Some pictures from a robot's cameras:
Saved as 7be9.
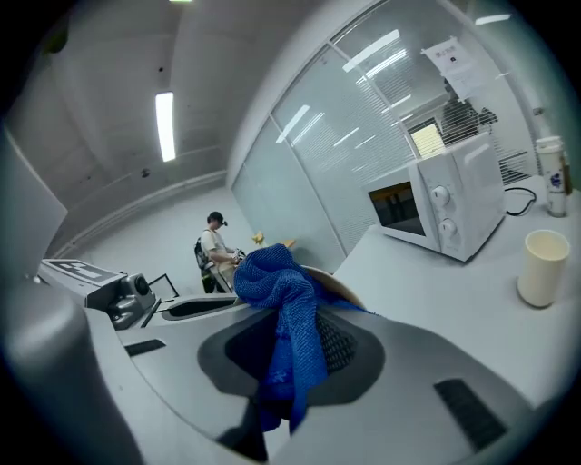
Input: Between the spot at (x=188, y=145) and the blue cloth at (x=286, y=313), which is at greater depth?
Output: spot at (x=188, y=145)
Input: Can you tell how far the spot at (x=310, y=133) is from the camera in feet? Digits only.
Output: 4.2
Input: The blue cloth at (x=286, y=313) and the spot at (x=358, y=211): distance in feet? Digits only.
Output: 4.7
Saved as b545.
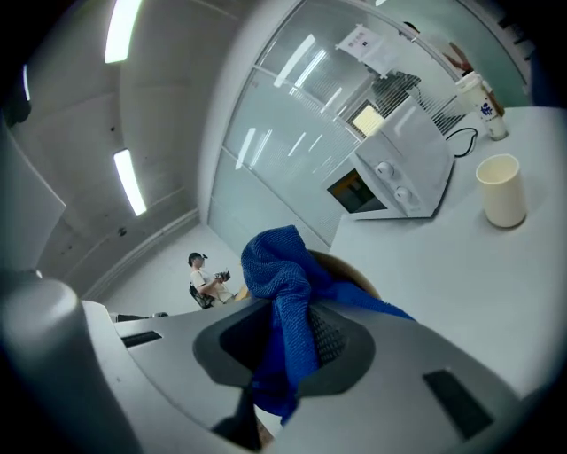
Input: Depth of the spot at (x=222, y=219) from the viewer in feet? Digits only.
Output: 8.4
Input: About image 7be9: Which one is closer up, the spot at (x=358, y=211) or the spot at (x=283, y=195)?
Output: spot at (x=358, y=211)
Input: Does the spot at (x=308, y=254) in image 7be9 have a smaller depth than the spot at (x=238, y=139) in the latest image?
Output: nope
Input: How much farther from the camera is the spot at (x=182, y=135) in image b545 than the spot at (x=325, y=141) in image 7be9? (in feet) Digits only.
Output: 2.1
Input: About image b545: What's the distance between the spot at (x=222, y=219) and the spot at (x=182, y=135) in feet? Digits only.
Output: 6.2
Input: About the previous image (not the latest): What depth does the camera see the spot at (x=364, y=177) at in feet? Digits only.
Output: 3.7
